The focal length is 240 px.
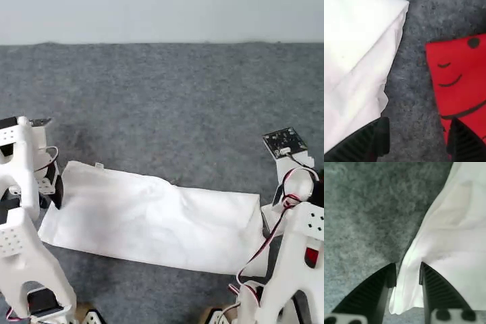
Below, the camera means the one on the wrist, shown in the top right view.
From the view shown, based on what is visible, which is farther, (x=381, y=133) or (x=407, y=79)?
(x=407, y=79)

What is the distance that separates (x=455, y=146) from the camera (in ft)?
0.348

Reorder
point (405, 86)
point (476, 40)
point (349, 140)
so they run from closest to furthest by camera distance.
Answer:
point (349, 140) < point (476, 40) < point (405, 86)

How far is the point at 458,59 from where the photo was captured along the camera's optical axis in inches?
6.61

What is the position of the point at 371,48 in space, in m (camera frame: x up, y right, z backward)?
(0.023, -0.024, -0.172)

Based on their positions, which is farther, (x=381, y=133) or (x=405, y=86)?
(x=405, y=86)

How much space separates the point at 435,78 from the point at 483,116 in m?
0.043

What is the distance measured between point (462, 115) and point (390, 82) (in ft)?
0.198

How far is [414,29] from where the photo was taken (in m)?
0.182

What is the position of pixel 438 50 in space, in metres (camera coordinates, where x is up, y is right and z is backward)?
(0.022, 0.024, -0.172)

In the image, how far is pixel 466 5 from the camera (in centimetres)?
18.1

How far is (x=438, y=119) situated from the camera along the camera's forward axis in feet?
0.668

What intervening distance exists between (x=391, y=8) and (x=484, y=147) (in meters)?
0.108

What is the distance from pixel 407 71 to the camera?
19.0 cm

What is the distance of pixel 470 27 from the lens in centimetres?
18.5

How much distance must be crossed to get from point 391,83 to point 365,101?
2.7 cm

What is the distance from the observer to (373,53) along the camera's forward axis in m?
0.172

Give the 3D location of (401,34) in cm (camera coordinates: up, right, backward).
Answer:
(3.3, -0.3, -17.4)

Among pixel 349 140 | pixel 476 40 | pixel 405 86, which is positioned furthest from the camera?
pixel 405 86

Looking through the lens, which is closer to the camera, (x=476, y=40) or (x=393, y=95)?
(x=476, y=40)

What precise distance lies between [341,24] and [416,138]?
109mm

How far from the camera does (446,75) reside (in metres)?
0.171
